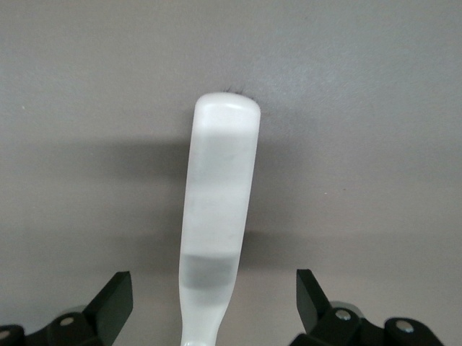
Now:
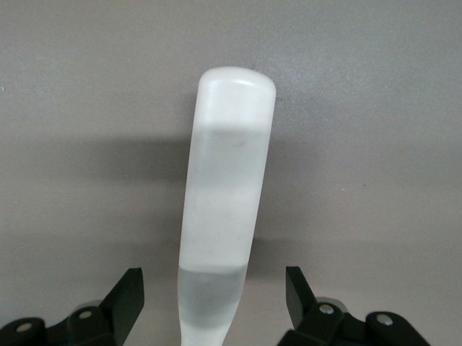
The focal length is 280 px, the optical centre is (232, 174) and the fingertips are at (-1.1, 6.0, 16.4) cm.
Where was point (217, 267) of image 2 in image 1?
[213, 257]
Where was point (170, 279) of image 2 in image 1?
[171, 269]
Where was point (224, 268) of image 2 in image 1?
[219, 258]
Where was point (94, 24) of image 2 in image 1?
[103, 50]
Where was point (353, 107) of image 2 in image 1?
[333, 121]
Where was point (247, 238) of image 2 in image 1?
[238, 236]
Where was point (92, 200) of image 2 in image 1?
[99, 198]
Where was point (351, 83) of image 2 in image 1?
[331, 99]
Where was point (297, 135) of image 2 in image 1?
[284, 145]
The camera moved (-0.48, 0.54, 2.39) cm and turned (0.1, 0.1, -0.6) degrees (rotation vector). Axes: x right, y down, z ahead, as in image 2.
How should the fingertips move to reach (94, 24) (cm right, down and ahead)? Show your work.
Same point in image 1: (103, 50)
Lens distortion: small
Corrected for the turn = (103, 50) rotated by (-0.1, -0.1, 0.6) degrees = (104, 49)
Parallax in y = 49 − 24 = 25 px
Pixels from centre = 49 − 174 = -125 px
Depth = (focal length × move down − pixels from centre × move ahead) / parallax = (280 × 0.54 − (-125) × 2.39) / 25 = (151.2 − (-298.75)) / 25 = 449.95 / 25 = 18.0 cm
Right of the camera ≈ -9.0 cm
Down from the camera ≈ -9.8 cm
From the fingertips = (right, down, depth) − fingertips = (-9.0, -9.8, 18.0) − (-1.1, 6.0, 16.4) = (-7.9, -15.8, 1.6) cm
If I closed now, would that point be between the fingertips? no
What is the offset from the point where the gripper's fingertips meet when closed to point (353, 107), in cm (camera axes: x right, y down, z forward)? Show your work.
Same point in image 1: (333, 121)
Lens distortion: small
Corrected for the turn = (333, 121) rotated by (-0.1, -0.1, 0.6) degrees = (333, 123)
Parallax in x = 333 − 353 = -20 px
Pixels from centre = 333 − 232 = 101 px
Depth = (focal length × move right − pixels from centre × move ahead) / parallax = (280 × (-0.48) − 101 × 2.39) / (-20) = (-134.4 − 241.39) / (-20) = -375.79 / (-20) = 18.8 cm
Right of the camera = (x − centre x) × depth / focal length = (353 − 232) × 18.8 / 280 = 8.1 cm
Down from the camera = (y − centre y) × depth / focal length = (107 − 174) × 18.8 / 280 = -4.5 cm
From the fingertips = (right, down, depth) − fingertips = (8.1, -4.5, 18.8) − (-1.1, 6.0, 16.4) = (9.2, -10.5, 2.4) cm
If I closed now, would that point be between the fingertips? no
